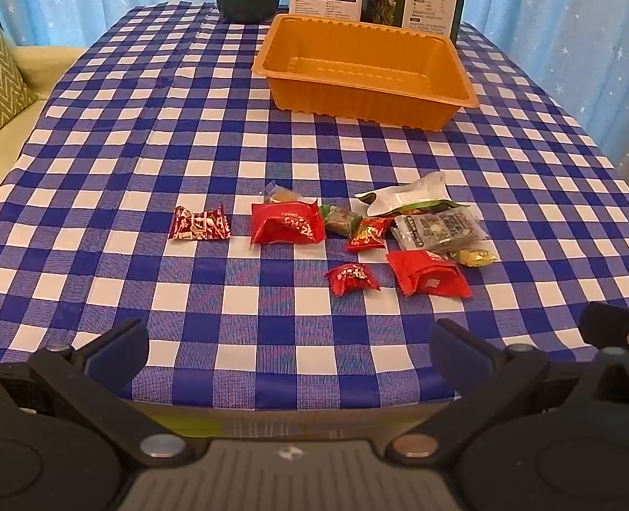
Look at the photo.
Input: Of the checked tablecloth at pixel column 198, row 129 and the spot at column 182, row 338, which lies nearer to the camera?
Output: The spot at column 182, row 338
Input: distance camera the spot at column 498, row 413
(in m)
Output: 0.070 meters
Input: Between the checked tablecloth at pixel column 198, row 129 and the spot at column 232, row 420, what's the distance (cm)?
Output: 34.2 centimeters
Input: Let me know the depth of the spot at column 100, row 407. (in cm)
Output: 6.9 centimeters
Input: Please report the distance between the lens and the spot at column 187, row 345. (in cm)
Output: 30.1 centimeters
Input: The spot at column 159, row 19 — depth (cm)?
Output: 73.8 centimeters
